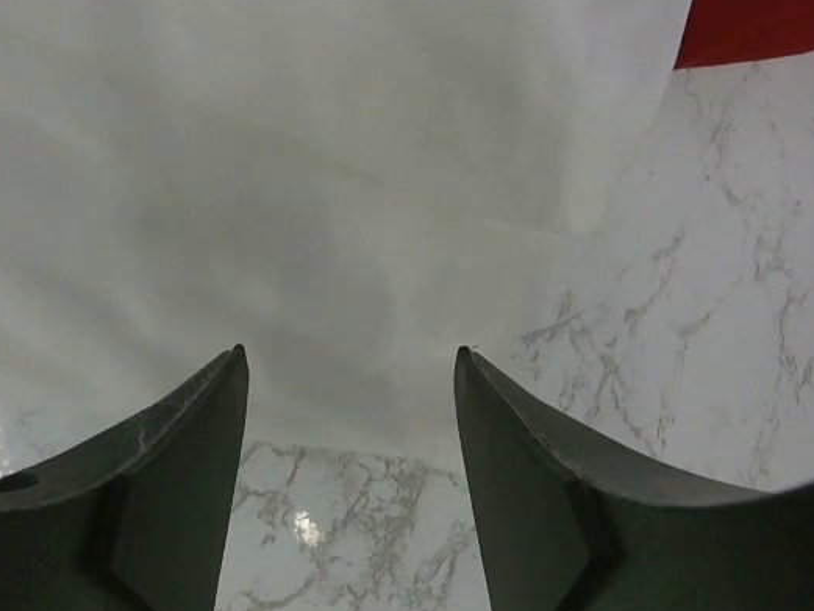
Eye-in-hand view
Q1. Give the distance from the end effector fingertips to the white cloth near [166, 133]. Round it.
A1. 8 cm in a straight line.

